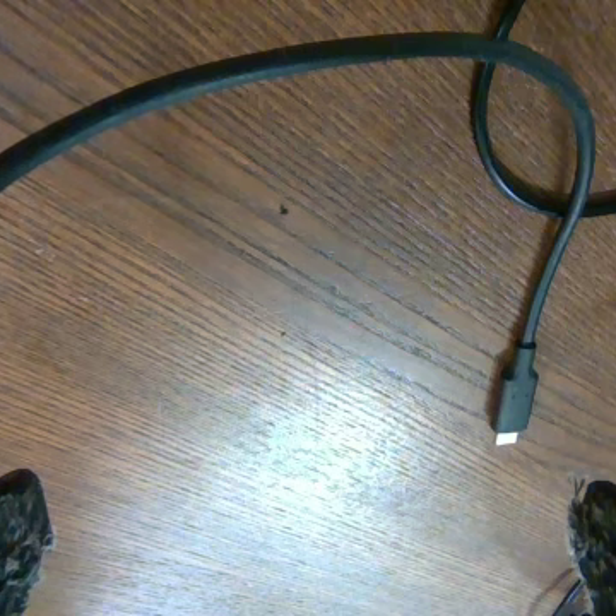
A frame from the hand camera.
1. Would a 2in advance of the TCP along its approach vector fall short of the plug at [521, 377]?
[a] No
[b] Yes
b
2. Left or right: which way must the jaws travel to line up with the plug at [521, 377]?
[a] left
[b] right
b
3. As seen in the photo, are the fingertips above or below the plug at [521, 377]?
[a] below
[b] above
a
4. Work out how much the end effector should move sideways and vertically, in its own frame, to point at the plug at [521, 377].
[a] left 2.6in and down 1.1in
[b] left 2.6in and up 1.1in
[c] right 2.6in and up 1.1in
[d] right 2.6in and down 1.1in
d
